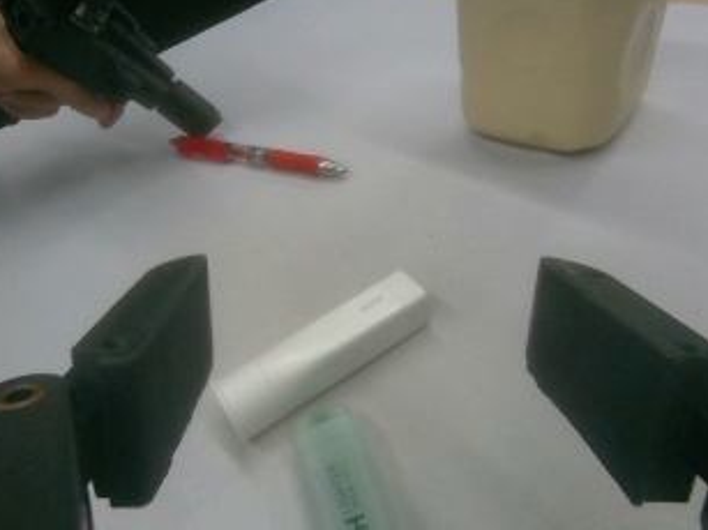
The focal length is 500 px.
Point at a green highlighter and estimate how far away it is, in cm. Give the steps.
Location: (351, 501)
Opposite edges: (304, 487), (377, 464)
Size in the image = sqrt((377 - 304)^2 + (487 - 464)^2) = 77 px
Physical size ≈ 2.4 cm
Depth = focal length * physical size / size in the image = 500 * 2.4 / 77 = 15.6 cm
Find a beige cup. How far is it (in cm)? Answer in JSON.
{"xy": [556, 33], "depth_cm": 22.3}
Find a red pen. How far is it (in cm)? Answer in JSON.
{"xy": [204, 148], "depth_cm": 34.4}
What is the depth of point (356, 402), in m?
0.192
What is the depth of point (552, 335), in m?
0.092
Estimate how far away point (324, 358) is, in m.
0.186
